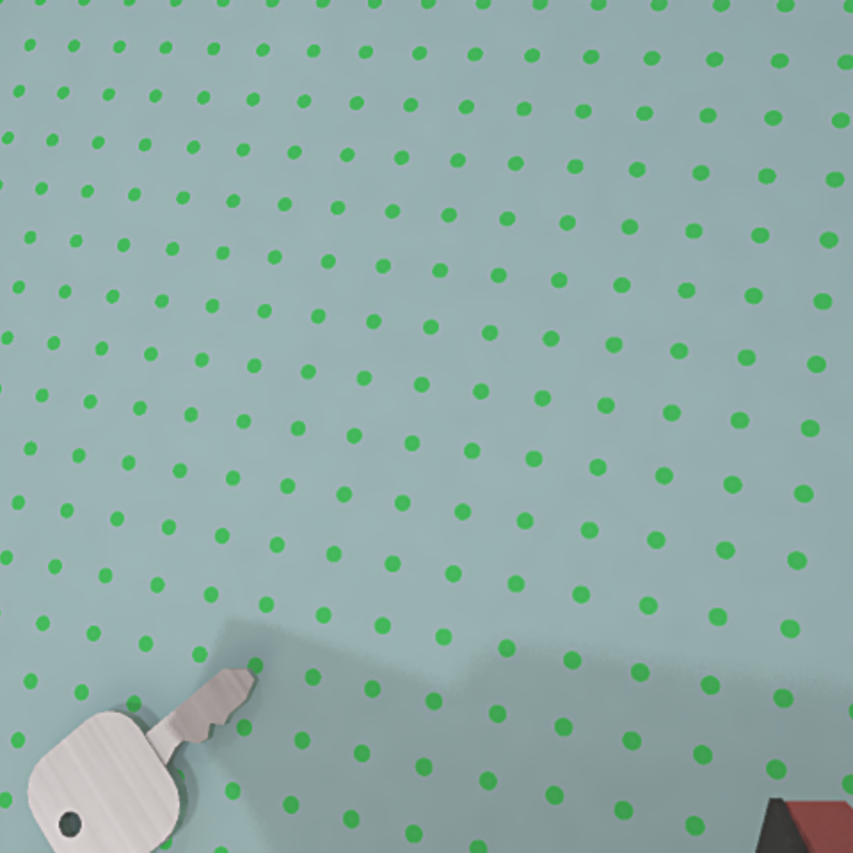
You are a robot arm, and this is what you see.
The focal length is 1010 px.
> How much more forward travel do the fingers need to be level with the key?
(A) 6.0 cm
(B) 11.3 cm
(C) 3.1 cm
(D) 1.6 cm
C
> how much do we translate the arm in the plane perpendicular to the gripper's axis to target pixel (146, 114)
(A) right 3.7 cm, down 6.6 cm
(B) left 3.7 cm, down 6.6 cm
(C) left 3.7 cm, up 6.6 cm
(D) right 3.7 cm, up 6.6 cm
C
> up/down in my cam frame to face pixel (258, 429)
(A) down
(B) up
B
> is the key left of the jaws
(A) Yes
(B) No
A
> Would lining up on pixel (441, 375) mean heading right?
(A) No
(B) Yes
B
